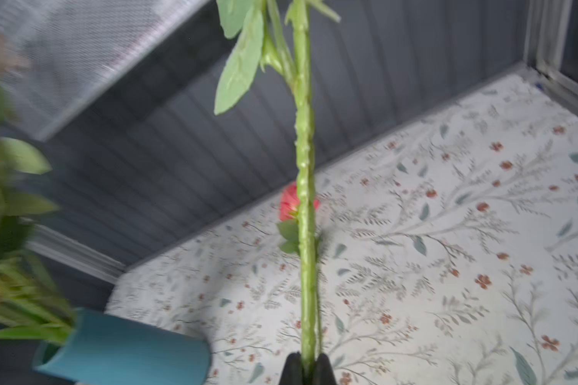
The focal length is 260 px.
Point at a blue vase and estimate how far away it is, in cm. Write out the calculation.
Pixel: (117, 354)
Endpoints: (66, 341), (206, 377)
Size in the image = √((206 − 66)² + (377 − 341)²) = 145 px
Real size ≈ 20.5 cm
Depth = focal length × real size ÷ size in the image = 260 × 20.5 ÷ 145 = 36.8 cm
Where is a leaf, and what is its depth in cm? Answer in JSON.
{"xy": [528, 376], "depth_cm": 25.6}
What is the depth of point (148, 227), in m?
0.735
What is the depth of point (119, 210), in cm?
68.2
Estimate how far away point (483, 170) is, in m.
0.395
